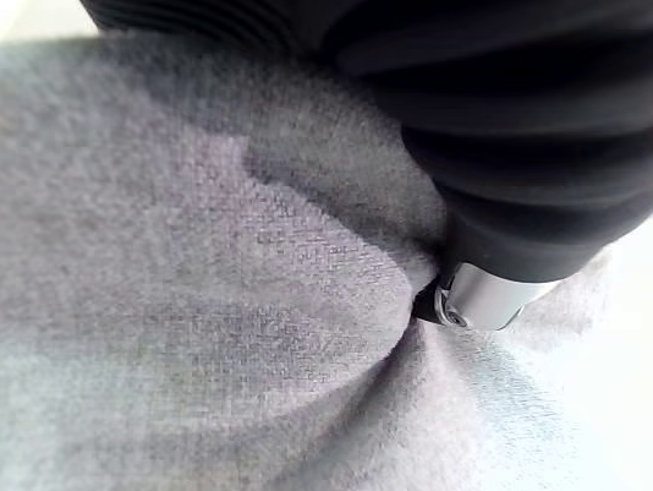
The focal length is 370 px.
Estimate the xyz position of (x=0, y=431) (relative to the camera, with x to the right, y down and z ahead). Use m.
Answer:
(-0.078, 0.045, 0.090)

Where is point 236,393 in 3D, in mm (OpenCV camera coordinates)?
(-20, 33, 81)

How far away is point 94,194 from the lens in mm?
76

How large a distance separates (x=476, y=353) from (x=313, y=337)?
0.060 meters

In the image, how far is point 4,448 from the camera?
90 mm

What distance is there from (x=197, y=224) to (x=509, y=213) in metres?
0.063

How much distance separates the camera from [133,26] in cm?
7.3

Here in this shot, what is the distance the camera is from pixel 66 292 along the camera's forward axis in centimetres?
8.3

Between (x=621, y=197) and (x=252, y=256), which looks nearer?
(x=621, y=197)

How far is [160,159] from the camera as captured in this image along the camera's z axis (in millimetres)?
75

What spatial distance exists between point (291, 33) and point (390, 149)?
0.097 ft

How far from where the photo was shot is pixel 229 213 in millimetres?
79

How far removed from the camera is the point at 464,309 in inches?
3.51

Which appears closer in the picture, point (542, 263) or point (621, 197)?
point (621, 197)

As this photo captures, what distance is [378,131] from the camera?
3.12 inches
